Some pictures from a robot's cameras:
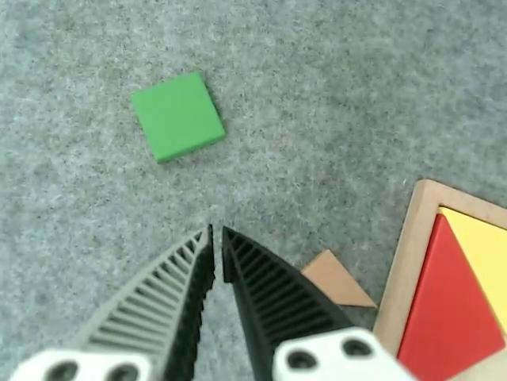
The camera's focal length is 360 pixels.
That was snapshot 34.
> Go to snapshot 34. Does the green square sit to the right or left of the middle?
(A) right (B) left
B
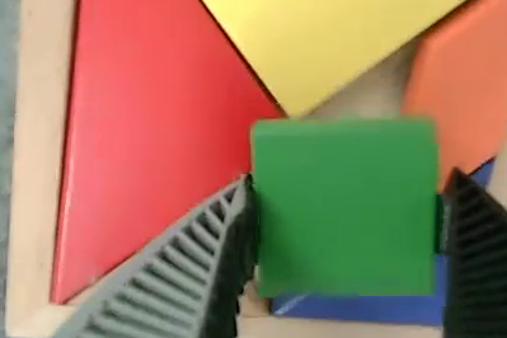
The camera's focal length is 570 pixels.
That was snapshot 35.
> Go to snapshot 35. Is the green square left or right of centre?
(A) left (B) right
B
